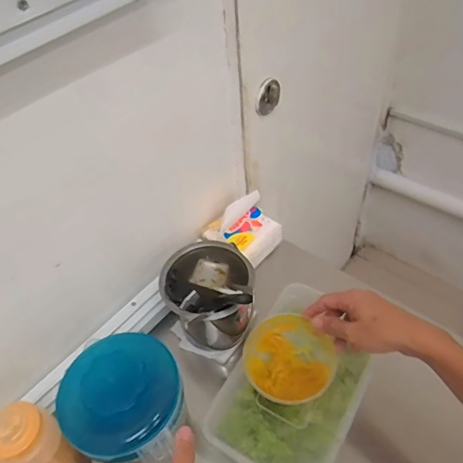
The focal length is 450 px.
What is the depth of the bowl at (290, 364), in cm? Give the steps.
Endpoints: (243, 359), (337, 359)
Physical size: about 11.9 cm
Size in the image = 337 - 243 = 94 px
Distance from the camera = focal length * physical size / size in the image = 450 * 11.9 / 94 = 57.0 cm
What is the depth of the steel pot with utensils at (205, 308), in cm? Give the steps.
Endpoints: (206, 240), (206, 349)
Physical size: about 16.3 cm
Size in the image = 349 - 240 = 109 px
Distance from the camera = focal length * physical size / size in the image = 450 * 16.3 / 109 = 67.3 cm
